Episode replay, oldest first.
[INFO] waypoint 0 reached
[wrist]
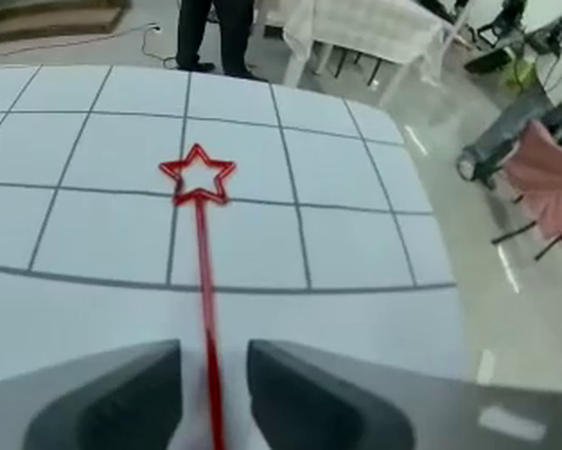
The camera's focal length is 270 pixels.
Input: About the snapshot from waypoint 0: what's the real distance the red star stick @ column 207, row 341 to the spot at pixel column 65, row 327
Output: 6.5 centimeters or so.
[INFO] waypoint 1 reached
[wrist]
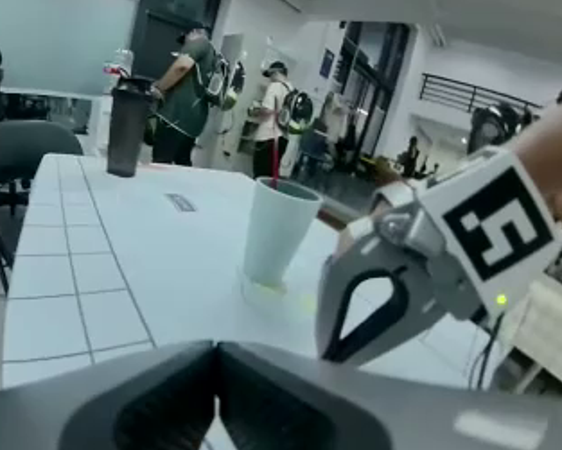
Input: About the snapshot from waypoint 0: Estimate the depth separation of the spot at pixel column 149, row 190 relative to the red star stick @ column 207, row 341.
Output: About 2.6 centimeters further away.
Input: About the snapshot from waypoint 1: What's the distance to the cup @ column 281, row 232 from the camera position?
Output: Roughly 32.6 centimeters.
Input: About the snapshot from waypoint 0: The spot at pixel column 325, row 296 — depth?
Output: Roughly 14.1 centimeters.
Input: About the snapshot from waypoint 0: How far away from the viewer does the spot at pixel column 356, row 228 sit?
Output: Close to 17.0 centimeters.
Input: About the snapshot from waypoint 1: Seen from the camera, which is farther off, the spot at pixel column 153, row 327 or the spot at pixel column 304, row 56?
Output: My answer is the spot at pixel column 304, row 56.
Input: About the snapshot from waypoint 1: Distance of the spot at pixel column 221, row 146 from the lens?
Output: Roughly 300.1 centimeters.
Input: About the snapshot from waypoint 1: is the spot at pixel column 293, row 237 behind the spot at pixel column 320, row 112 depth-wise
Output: Nope
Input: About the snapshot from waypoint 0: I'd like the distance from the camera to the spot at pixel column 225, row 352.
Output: I'd estimate 11.1 centimeters.
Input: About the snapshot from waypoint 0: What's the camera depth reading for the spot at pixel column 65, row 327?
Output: That's 9.2 centimeters.
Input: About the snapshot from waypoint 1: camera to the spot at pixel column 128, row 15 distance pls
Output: Close to 213.9 centimeters.
